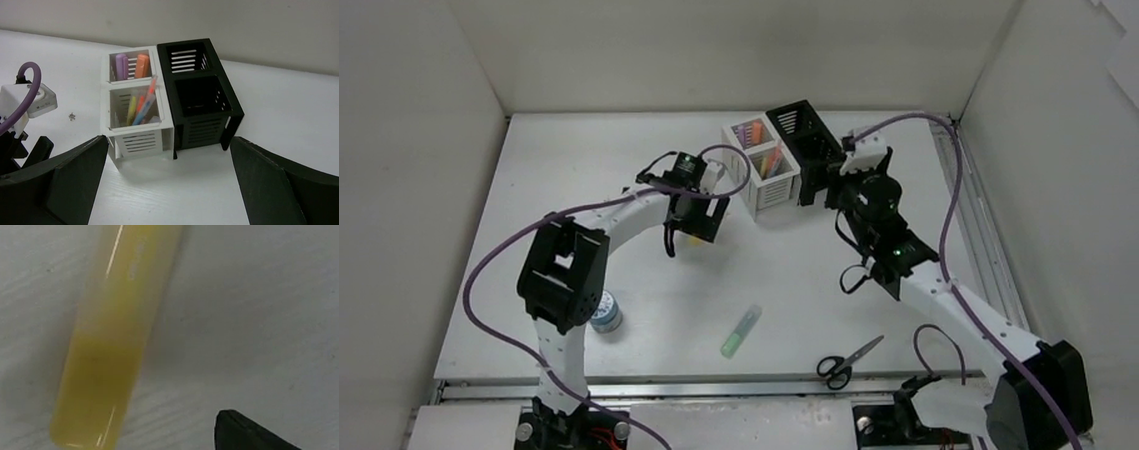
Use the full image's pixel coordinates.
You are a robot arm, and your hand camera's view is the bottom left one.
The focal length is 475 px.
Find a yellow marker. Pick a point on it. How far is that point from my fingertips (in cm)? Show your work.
Where the fingertips would meet: at (85, 416), depth ≈ 14.9 cm
Yellow marker: at (132, 271), depth ≈ 14.0 cm
Ahead = object depth - fingertip depth = 14.0 - 14.9 = -0.9 cm
Right of the fingertips ≈ 1.4 cm
Down from the fingertips ≈ -4.4 cm
Distance = sqrt(ahead^2 + right^2 + down^2) = sqrt((-0.9)^2 + 1.4^2 + (-4.4)^2) = 4.7 cm
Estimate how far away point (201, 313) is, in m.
0.16
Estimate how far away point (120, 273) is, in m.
0.14
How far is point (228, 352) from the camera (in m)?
0.16
